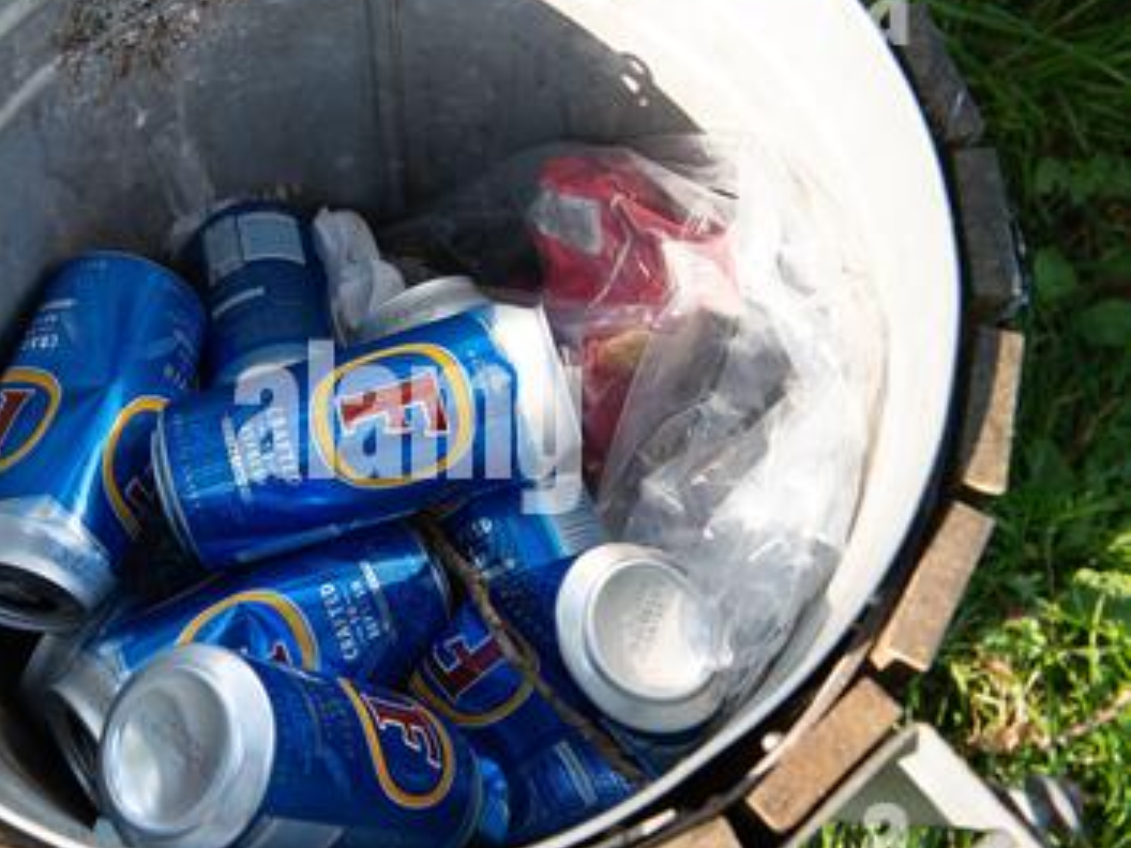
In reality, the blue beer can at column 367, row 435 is 0.057 metres wide.
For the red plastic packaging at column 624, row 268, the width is 0.075 metres.
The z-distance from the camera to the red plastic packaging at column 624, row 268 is 0.891 metres.
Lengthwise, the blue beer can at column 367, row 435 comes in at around 0.139 metres.
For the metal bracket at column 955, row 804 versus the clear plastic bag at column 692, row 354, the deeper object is the clear plastic bag.
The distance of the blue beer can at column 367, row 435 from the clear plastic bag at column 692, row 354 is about 0.148 metres.
